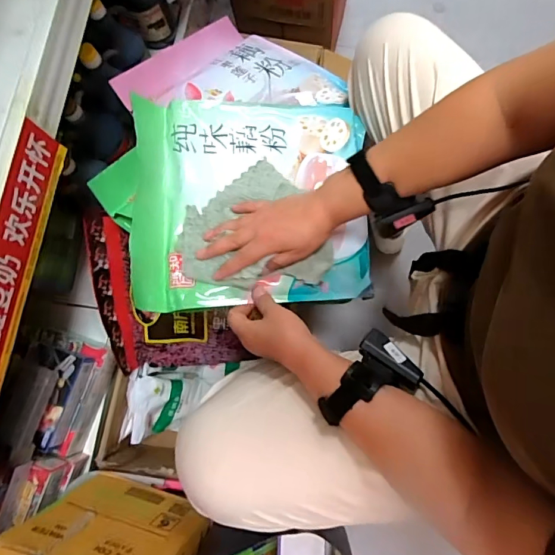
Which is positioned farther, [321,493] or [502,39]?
[502,39]

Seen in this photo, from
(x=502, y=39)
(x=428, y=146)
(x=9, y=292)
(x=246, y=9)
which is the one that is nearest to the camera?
(x=428, y=146)

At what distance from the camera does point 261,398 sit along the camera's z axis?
0.473m

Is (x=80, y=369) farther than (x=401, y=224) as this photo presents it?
Yes

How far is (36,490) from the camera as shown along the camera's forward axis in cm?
64.7

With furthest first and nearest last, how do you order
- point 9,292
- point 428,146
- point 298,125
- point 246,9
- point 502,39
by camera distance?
1. point 502,39
2. point 246,9
3. point 298,125
4. point 9,292
5. point 428,146

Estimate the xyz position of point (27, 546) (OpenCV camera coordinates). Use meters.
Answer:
(-0.271, 0.291, 0.503)

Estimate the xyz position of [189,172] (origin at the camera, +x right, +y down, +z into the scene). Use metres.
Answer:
(-0.113, -0.137, 0.558)

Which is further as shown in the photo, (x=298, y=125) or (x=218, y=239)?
(x=298, y=125)

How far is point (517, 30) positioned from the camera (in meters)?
1.051

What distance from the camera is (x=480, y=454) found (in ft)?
1.190

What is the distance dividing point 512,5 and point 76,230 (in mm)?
1162

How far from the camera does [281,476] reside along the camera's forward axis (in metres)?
0.431

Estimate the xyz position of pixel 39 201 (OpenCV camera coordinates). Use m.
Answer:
(-0.276, -0.090, 0.508)

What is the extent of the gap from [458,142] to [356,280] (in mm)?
226

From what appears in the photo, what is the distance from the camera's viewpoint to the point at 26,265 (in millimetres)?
508

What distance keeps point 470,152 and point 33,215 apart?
18.64 inches

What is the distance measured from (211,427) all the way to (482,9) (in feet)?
3.897

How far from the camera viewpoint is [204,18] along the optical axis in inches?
36.34

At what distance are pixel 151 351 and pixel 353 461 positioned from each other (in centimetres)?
47.4

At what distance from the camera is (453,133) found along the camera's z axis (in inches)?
15.07

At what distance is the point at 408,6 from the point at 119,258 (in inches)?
38.71

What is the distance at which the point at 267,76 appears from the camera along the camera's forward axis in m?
0.698
